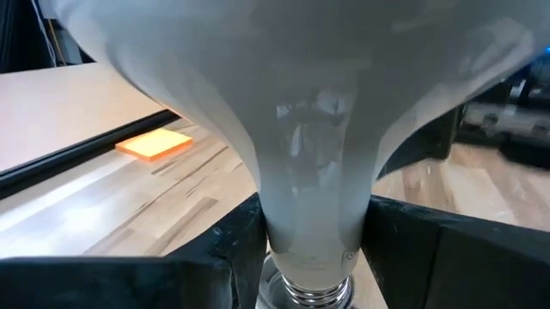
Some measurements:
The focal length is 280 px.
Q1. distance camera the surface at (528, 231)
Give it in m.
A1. 0.055 metres

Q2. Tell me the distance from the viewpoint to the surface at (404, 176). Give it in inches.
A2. 13.5 inches

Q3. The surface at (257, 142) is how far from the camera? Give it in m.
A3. 0.063 metres

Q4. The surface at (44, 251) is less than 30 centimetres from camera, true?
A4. Yes

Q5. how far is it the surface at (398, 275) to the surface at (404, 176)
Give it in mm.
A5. 293 millimetres

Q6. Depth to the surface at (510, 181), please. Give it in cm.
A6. 33.8 centimetres

